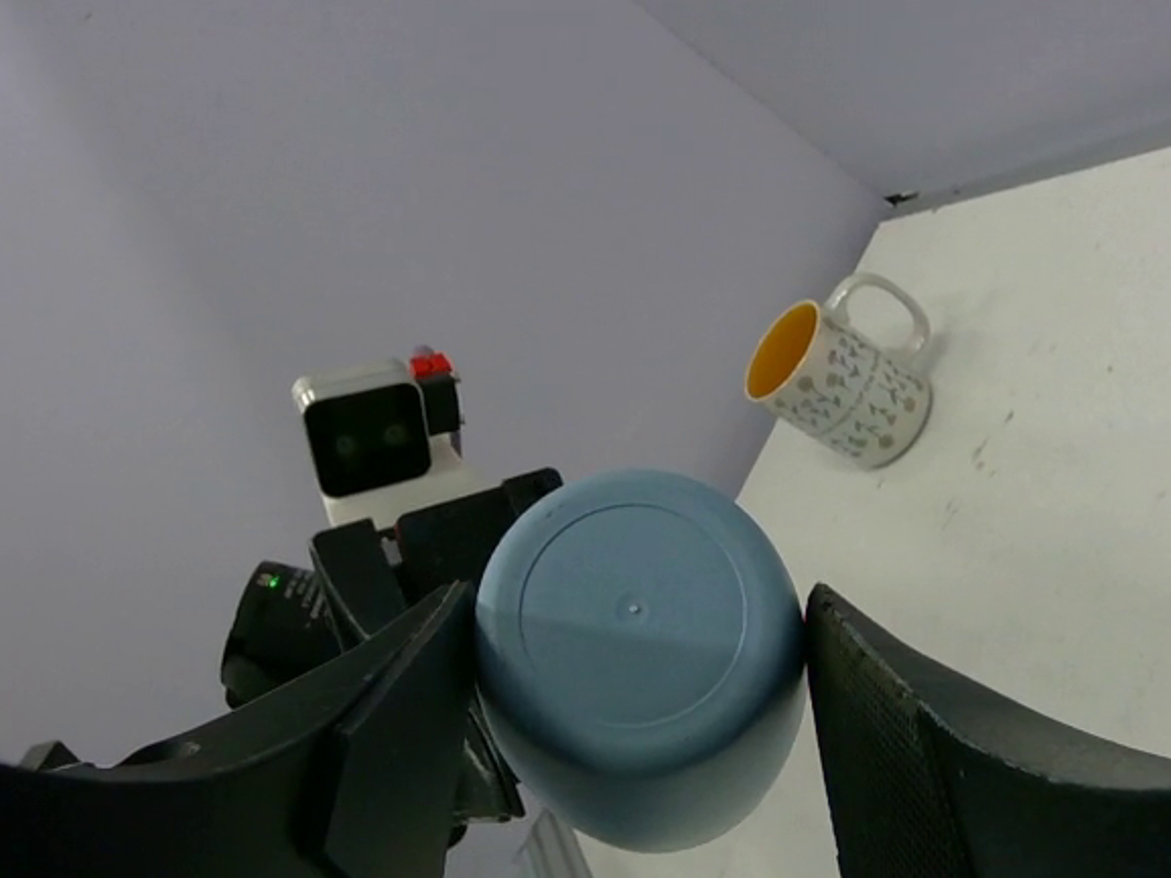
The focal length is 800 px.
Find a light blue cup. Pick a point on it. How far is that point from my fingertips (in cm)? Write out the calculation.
Where the fingertips would meet: pixel (637, 588), depth: about 14.9 cm
Light blue cup: pixel (640, 653), depth: about 12.5 cm
Forward = object depth - fingertip depth = 12.5 - 14.9 = -2.4 cm
Right of the fingertips: about 0.1 cm
Down from the fingertips: about 0.7 cm
Straight-line distance = sqrt(forward^2 + right^2 + down^2) = sqrt((-2.4)^2 + 0.1^2 + 0.7^2) = 2.5 cm
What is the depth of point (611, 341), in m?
0.794
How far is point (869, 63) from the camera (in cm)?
66.1
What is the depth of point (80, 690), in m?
0.696
